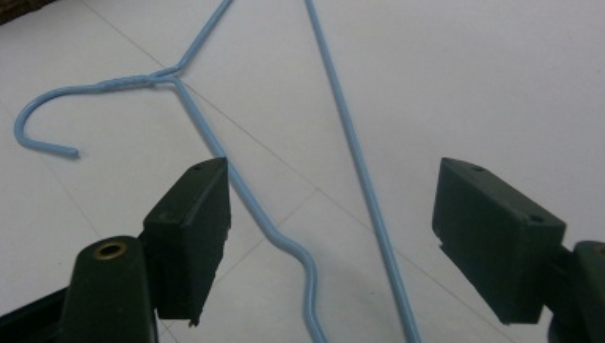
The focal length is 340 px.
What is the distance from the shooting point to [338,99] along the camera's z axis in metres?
0.210

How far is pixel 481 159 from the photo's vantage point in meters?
0.183

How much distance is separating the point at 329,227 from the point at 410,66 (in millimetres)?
128

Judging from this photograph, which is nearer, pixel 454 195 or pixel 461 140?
pixel 454 195

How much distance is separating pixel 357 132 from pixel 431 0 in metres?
0.152

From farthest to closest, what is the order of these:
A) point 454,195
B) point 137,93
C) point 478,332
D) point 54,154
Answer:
point 137,93 > point 54,154 > point 478,332 > point 454,195

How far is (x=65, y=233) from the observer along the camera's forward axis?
16.7 cm

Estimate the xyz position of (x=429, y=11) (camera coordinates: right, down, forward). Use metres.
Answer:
(0.098, -0.123, 0.260)

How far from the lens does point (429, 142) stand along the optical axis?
0.625 feet

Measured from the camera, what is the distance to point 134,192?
17.9 centimetres

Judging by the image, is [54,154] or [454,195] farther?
[54,154]

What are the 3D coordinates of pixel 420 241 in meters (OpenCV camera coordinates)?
(0.055, 0.032, 0.159)

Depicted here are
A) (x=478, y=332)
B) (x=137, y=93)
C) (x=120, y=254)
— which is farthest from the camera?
(x=137, y=93)

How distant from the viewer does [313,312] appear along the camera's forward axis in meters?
0.143

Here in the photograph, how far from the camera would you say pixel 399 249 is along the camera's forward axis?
0.514 feet

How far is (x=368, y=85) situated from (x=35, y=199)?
0.654 ft

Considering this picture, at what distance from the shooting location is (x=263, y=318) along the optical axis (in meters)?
0.143

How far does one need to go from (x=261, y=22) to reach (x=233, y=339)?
8.55 inches

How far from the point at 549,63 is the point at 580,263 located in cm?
21.4

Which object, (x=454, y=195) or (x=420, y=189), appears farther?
(x=420, y=189)

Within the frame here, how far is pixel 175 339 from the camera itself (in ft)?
0.458

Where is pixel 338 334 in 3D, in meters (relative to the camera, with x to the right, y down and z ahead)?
(0.015, 0.065, 0.138)

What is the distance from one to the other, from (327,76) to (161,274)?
0.180 metres
